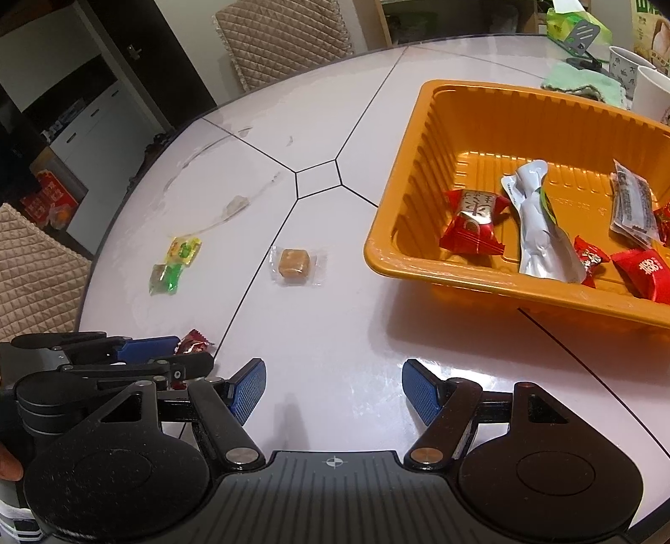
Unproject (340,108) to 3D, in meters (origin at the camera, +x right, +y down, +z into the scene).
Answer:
(0.008, -0.219, 0.382)

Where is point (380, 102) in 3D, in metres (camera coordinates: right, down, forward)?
(0.059, -0.220, 0.363)

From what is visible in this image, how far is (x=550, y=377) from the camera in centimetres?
14.8

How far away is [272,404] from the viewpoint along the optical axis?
0.193 metres

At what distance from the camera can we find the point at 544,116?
205 mm

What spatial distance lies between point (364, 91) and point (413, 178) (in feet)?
0.962

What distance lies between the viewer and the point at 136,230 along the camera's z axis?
38.1 cm

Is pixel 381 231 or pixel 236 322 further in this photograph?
pixel 236 322

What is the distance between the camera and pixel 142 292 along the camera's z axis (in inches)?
11.81

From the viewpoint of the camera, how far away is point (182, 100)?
241.2 centimetres

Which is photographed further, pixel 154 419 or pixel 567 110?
pixel 567 110

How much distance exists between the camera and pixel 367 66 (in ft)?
1.490

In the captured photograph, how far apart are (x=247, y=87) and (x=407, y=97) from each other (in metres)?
0.898

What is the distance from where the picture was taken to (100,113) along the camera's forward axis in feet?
5.766

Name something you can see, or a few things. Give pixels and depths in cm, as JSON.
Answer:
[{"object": "red candy", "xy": [195, 341], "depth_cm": 23.0}, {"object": "orange tray", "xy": [394, 233], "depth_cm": 15.7}]

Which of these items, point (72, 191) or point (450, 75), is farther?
point (72, 191)

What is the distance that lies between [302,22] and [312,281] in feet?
3.498

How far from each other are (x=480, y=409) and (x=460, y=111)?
0.257 metres
